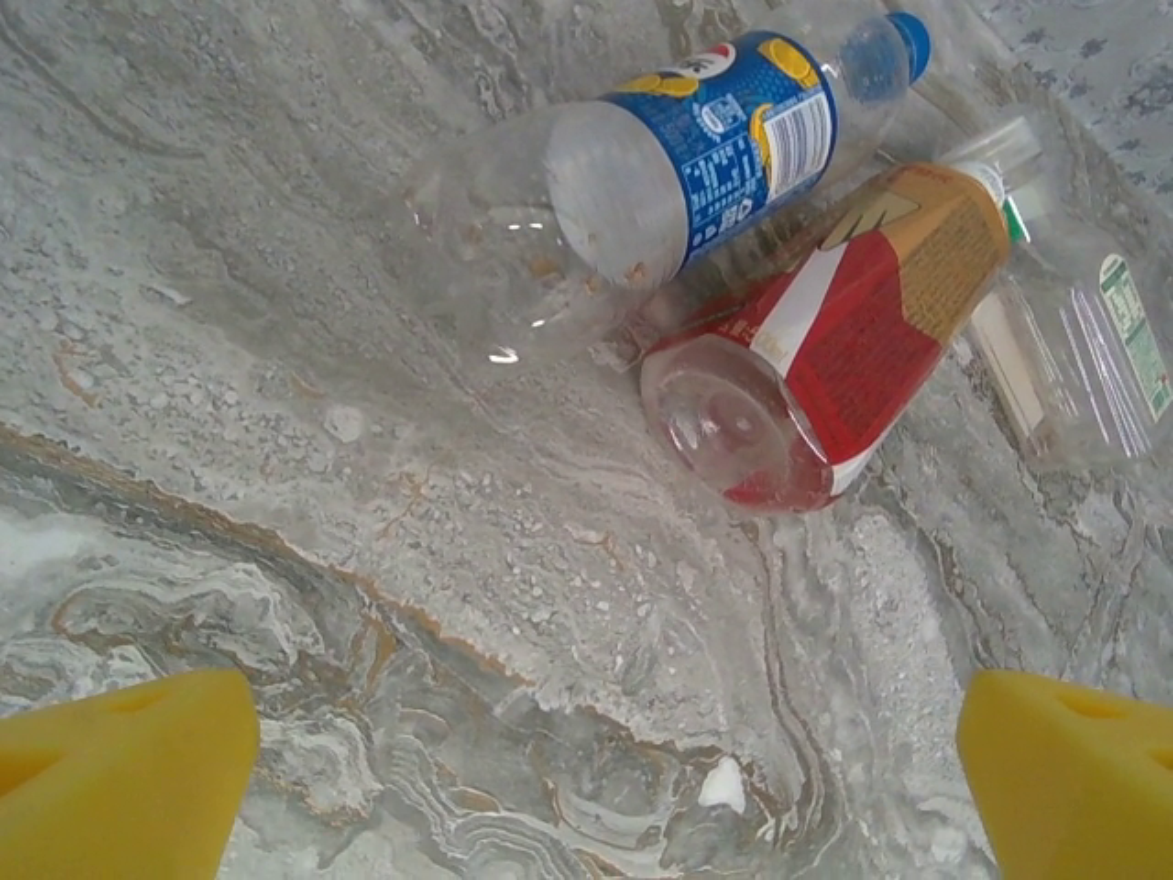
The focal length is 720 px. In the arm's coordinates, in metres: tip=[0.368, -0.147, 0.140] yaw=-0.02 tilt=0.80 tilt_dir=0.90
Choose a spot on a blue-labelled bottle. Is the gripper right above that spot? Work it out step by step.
Blue-labelled bottle: at (569, 209)
Going straight down, the gripper lands at: (368, 630)
Gap right in the picture ≈ 0.026 m
Gap up in the picture ≈ 0.103 m
Picture right, in the arm's axes = (cos(yaw), sin(yaw)) = (cos(-0.02), sin(-0.02)) = (1.000, -0.020)
Picture up, in the arm's axes = (-sin(yaw), cos(yaw)) = (0.020, 1.000)
Move = gap right · picture right + gap up · picture up = 0.026 · (1.000, -0.020) + 0.103 · (0.020, 1.000) = (0.028, 0.102) m
Goal = tip + move = (0.368, -0.147) + (0.028, 0.102) = (0.396, -0.045) m
Length of the move = √(0.028² + 0.102²) = 0.106 m
Lined up (within 0.02 m)? 0.106 ≥ 0.02, so no
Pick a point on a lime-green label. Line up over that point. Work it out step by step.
Lime-green label: at (1118, 285)
Going straight down, the gripper lands at: (368, 630)
Gap right in the picture ≈ 0.300 m
Gap up in the picture ≈ 0.139 m
Picture right, in the arm's axes = (cos(yaw), sin(yaw)) = (cos(-0.02), sin(-0.02)) = (1.000, -0.020)
Picture up, in the arm's axes = (-sin(yaw), cos(yaw)) = (0.020, 1.000)
Move = gap right · picture right + gap up · picture up = 0.300 · (1.000, -0.020) + 0.139 · (0.020, 1.000) = (0.303, 0.133) m
Goal = tip + move = (0.368, -0.147) + (0.303, 0.133) = (0.671, -0.014) m
Length of the move = √(0.303² + 0.133²) = 0.331 m
Lined up before the move (within 0.02 m)? 0.331 ≥ 0.02, so no
